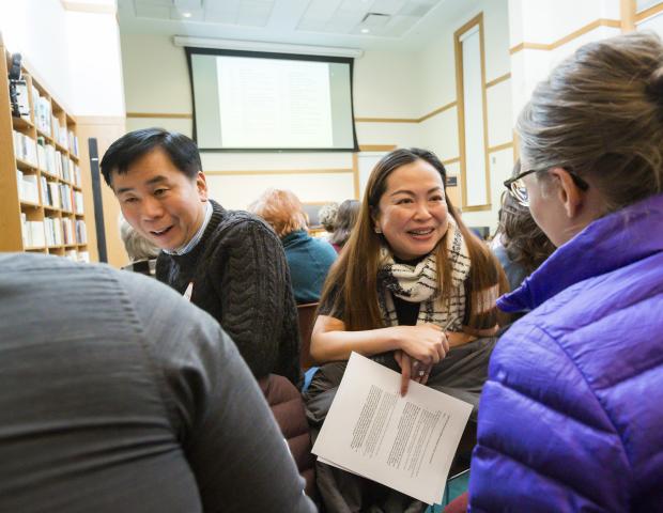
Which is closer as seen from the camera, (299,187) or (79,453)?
(79,453)

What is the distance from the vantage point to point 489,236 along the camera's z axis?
6.57 metres

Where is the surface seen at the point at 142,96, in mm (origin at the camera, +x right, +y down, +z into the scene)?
(-3180, -2694, 7824)

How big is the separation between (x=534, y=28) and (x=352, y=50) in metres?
3.96

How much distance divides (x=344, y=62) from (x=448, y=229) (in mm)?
8256

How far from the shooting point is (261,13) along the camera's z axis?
7246mm

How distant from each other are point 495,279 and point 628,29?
5.21 m

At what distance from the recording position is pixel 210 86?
26.1 ft

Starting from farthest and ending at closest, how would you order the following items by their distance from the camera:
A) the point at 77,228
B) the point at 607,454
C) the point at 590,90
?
the point at 77,228 → the point at 590,90 → the point at 607,454

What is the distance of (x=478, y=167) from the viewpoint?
25.6 ft

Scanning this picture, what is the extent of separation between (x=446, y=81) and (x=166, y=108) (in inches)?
198

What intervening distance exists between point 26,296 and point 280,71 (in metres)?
8.63

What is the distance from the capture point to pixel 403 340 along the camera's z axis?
3.72 ft

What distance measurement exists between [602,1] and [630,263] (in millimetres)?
5792

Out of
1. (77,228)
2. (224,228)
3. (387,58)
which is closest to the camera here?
(224,228)

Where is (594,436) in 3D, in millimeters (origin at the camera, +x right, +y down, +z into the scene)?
(282, 193, 499)

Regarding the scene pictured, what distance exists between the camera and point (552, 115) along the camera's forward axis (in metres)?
0.67

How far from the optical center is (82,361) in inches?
14.5

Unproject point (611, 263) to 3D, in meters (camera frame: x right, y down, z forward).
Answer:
(0.38, 0.01, 0.62)

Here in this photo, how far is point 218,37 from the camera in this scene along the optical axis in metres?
7.92

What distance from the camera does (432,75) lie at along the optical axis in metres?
8.96

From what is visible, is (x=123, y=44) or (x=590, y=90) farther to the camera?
(x=123, y=44)

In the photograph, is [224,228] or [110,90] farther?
[110,90]
